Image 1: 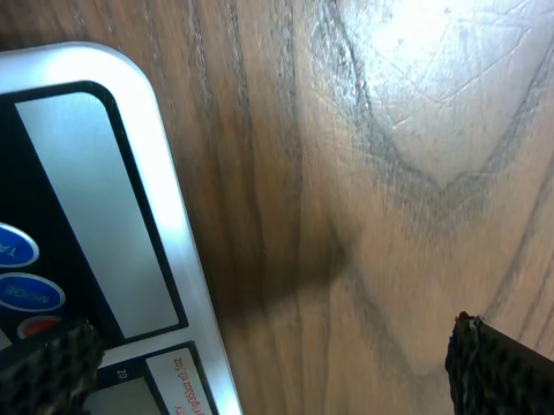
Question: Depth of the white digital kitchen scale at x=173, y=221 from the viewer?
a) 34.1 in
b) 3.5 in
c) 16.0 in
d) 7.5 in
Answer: b)

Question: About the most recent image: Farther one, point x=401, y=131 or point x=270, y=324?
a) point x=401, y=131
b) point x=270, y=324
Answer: b)

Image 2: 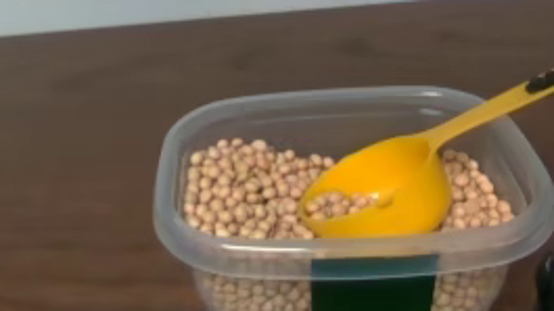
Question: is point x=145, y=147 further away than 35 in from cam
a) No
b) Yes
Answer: a)

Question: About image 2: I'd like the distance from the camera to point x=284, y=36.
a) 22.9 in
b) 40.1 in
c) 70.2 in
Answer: a)

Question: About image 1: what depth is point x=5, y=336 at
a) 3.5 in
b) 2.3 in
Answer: a)

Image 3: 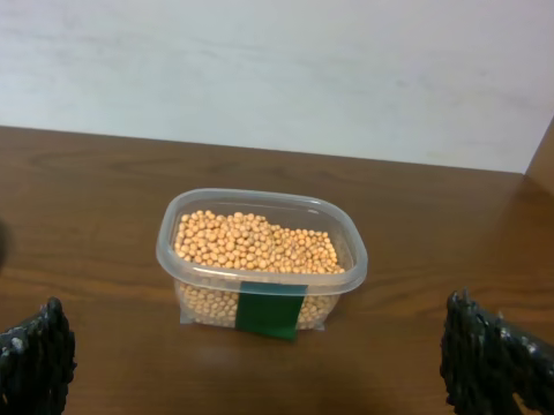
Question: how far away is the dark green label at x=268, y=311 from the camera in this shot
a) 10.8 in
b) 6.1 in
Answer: a)

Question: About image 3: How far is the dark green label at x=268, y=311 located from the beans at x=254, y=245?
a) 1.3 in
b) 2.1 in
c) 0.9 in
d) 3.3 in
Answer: b)

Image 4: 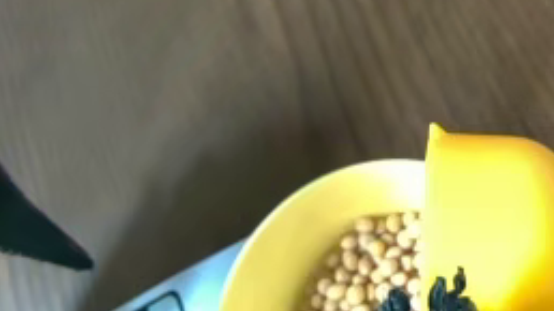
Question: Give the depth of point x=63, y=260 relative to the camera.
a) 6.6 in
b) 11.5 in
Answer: b)

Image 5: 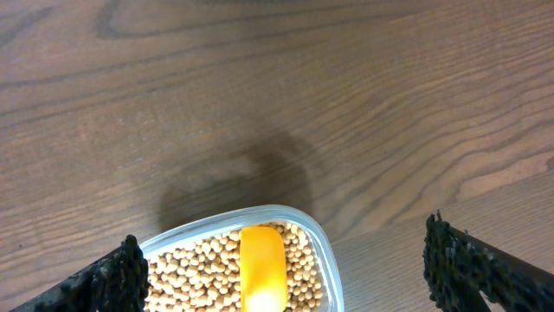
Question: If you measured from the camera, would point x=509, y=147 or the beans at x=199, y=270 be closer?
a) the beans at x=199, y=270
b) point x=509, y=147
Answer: a)

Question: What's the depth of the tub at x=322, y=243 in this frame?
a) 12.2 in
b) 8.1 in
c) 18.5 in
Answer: b)

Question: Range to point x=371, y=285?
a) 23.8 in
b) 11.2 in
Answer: b)

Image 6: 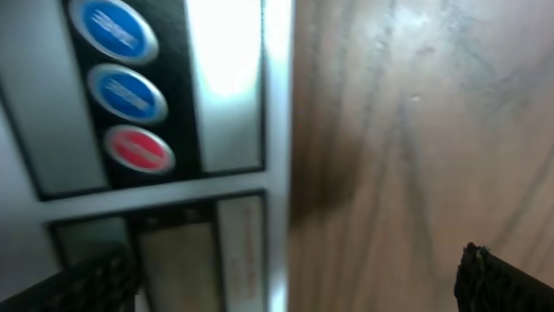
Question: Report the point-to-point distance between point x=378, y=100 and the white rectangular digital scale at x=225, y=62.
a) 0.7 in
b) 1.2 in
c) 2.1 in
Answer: c)

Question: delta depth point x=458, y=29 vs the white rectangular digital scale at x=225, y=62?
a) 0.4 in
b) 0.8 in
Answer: b)

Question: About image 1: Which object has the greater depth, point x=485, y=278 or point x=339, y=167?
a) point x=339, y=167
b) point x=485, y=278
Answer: b)

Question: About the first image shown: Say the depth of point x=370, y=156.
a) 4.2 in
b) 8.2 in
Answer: a)

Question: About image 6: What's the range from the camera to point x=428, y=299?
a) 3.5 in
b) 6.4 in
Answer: b)

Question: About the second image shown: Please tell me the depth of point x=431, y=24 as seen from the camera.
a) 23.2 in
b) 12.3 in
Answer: a)

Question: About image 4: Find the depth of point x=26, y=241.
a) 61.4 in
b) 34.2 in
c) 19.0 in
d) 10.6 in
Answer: d)

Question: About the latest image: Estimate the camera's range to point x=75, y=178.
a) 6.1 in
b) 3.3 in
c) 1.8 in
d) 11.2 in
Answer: b)

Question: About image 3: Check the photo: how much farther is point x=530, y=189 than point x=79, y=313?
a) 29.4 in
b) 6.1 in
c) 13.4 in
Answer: c)

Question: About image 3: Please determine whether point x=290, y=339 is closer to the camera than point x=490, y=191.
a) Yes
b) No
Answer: a)

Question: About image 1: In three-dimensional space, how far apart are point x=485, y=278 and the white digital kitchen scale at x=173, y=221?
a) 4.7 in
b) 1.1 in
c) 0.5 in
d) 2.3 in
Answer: a)

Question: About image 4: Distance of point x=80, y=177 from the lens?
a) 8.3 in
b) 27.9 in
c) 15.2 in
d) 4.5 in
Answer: c)

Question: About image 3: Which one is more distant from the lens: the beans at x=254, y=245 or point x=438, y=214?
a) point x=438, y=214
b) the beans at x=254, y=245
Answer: a)

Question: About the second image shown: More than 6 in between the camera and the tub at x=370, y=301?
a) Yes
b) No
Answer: a)

